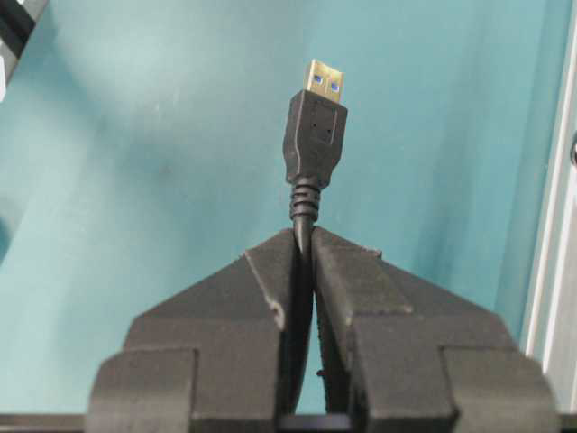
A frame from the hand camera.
What depth does the camera see the plug located at 315,135 at? A rough figure will do.
Answer: Somewhere near 13 cm.
Do you think the point at 248,272 or the point at 18,410 is closer to the camera?
Answer: The point at 248,272, it seems.
depth from camera for the point at 66,209
A rough figure will do.
Answer: Roughly 24 cm.
Not the pixel distance, the real one: how far is the point at 498,167 from the plug located at 315,135? A rough figure will do.
Answer: approx 13 cm
From the point at 18,410, how far is the point at 307,95? A rough figure will do.
Answer: About 17 cm.
How far is the point at 248,272 from the point at 66,209? A rough figure will do.
Answer: I get 15 cm.
Find which of the point at 307,95 and the point at 498,167 lies farther from the camera.
Answer: The point at 498,167 lies farther out.
